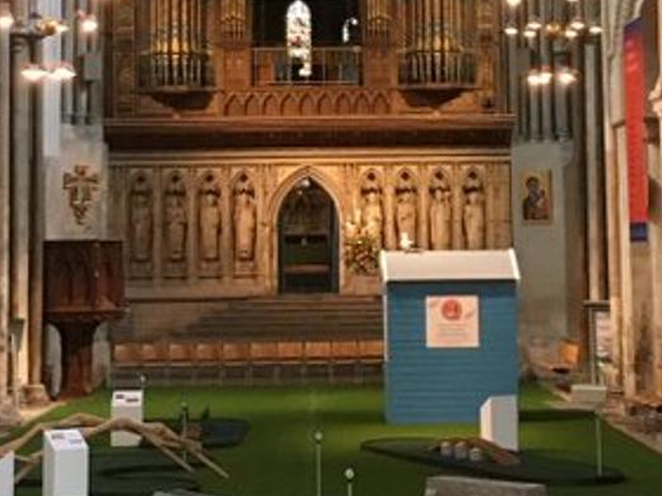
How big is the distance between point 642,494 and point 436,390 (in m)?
6.62

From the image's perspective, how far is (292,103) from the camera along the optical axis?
1242 inches

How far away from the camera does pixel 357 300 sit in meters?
30.2

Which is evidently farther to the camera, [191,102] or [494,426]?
[191,102]

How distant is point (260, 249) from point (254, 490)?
16.9m

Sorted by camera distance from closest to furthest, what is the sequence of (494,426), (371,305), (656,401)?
(494,426)
(656,401)
(371,305)

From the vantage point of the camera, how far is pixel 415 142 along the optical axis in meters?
31.2

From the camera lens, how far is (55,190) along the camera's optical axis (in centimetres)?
2865

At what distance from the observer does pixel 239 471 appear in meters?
15.9

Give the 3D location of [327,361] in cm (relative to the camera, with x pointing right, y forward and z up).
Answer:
(-7, 2779, -215)

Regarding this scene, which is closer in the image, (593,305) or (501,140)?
(593,305)

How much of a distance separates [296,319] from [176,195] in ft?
13.1

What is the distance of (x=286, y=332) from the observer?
96.8ft

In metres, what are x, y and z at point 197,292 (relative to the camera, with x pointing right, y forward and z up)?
(-2.85, 31.22, -0.95)

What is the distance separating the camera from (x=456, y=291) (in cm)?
2058

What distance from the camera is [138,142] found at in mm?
31167

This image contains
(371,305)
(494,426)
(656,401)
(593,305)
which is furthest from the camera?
(371,305)

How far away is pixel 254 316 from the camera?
29909 millimetres

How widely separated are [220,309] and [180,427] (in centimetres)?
1189

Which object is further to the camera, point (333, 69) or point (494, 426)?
point (333, 69)

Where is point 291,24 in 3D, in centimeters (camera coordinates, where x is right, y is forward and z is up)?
(-111, 4088, 628)

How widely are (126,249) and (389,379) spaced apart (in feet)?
39.3

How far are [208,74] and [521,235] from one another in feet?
24.7
